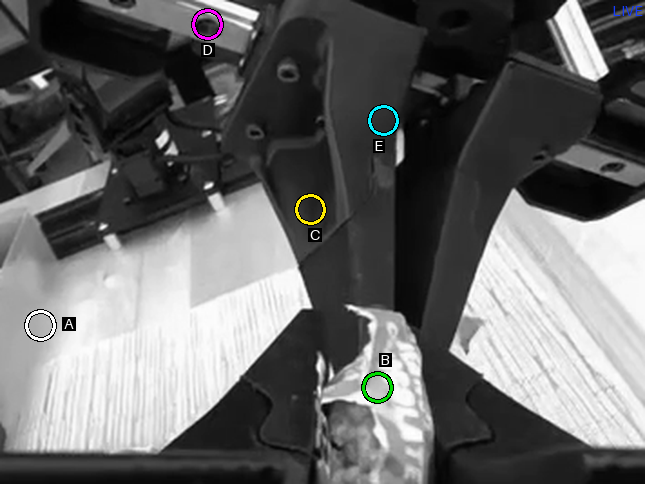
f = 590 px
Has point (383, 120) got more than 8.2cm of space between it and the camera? Yes.
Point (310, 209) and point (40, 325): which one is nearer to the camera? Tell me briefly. Looks like point (310, 209).
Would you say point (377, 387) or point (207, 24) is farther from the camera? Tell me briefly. Farther: point (207, 24)
